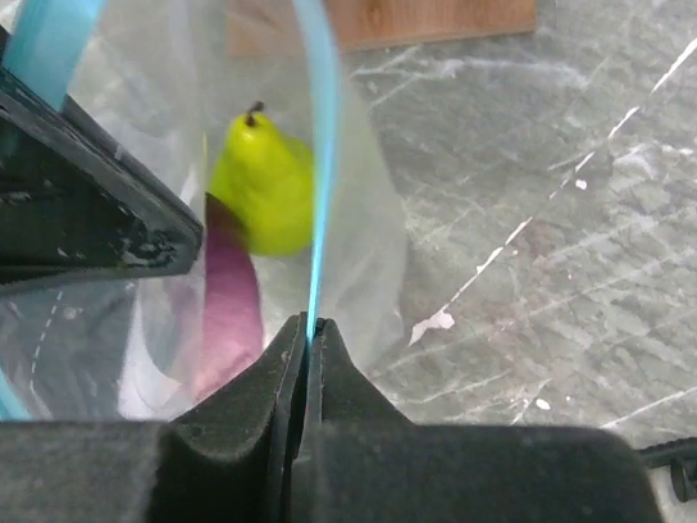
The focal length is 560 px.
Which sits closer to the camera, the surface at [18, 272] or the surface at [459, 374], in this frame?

The surface at [18, 272]

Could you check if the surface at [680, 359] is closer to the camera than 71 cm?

Yes

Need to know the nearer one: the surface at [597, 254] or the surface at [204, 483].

The surface at [204, 483]

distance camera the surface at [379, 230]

Approximately 38.1 cm

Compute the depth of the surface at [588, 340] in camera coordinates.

Approximately 34.8 cm

